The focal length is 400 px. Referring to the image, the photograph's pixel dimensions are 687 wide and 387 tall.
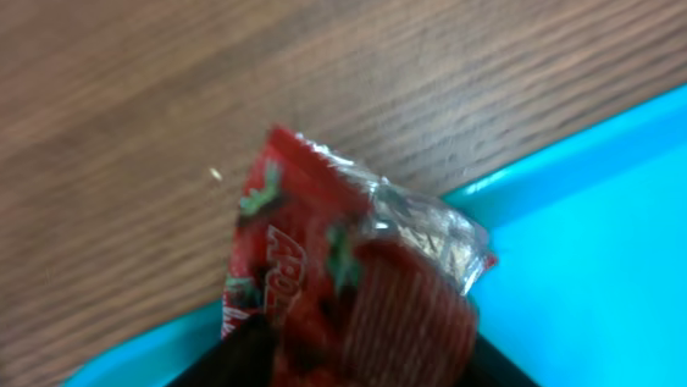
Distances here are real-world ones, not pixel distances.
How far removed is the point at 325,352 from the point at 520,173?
6.8cm

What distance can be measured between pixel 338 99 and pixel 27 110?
109 mm

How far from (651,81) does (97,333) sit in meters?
0.186

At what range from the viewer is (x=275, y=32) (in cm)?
12.9

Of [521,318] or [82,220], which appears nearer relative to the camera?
[521,318]

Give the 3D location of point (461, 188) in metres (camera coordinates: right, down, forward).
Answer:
(0.034, -0.001, 0.113)

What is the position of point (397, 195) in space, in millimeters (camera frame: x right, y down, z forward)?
(12, 1, 86)

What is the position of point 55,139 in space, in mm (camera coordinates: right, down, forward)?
(-98, -18, 138)

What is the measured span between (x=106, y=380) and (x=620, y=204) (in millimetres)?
154

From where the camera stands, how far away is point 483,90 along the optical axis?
0.117 meters

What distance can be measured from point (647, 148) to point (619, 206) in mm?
17

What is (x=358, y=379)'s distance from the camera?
0.241 feet

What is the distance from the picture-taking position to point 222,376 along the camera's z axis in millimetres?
65

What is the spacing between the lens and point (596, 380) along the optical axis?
0.103m

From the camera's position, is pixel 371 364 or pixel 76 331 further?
pixel 76 331

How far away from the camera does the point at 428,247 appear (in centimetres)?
8.4

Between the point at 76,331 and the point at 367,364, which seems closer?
the point at 367,364

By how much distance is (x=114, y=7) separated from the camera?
0.138 meters

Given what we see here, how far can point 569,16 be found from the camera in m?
0.115

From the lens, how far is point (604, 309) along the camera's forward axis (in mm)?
104

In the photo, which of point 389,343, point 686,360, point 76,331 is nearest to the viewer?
point 389,343

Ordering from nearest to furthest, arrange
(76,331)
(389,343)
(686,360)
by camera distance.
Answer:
(389,343) < (686,360) < (76,331)

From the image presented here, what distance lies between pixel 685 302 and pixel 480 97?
78 mm
